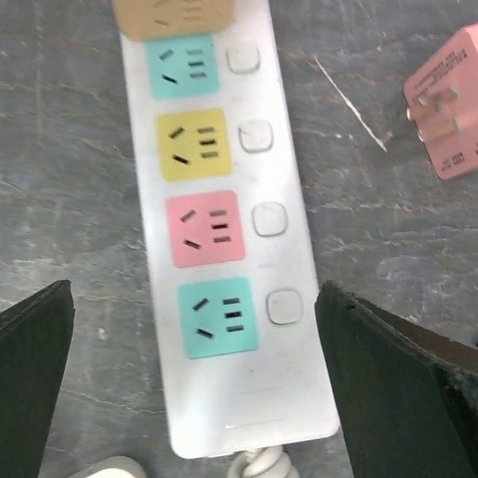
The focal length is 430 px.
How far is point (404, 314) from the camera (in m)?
0.232
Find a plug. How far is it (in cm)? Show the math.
Location: (170, 22)
Endpoints: (117, 20), (233, 20)
Size in the image = 233 - 117 = 116 px
Physical size: about 5.7 cm
Distance = focal length * physical size / size in the image = 430 * 5.7 / 116 = 21.1 cm
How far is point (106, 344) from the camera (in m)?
0.226
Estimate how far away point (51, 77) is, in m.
0.244
